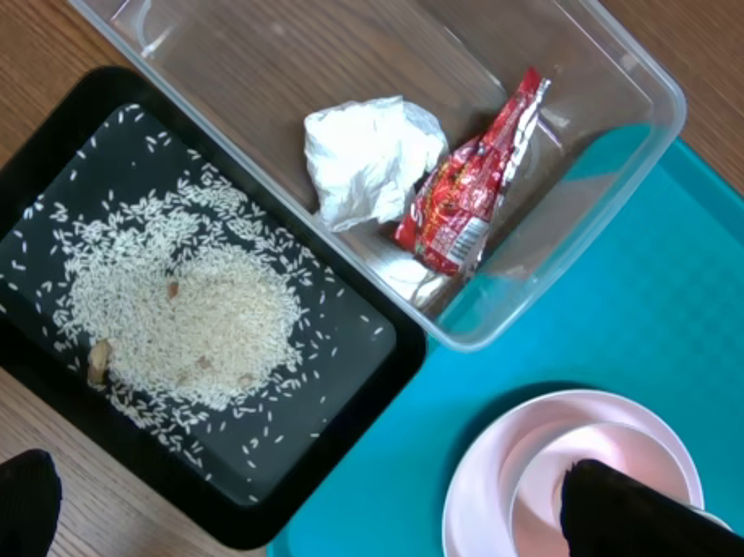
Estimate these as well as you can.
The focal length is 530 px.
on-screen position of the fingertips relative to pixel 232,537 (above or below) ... above
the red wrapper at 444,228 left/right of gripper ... right
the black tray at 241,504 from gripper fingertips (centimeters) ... 29.7
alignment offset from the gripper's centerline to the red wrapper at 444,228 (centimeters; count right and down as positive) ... [8.0, 3.5]
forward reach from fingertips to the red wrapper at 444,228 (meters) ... 0.242
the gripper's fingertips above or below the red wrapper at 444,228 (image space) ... below
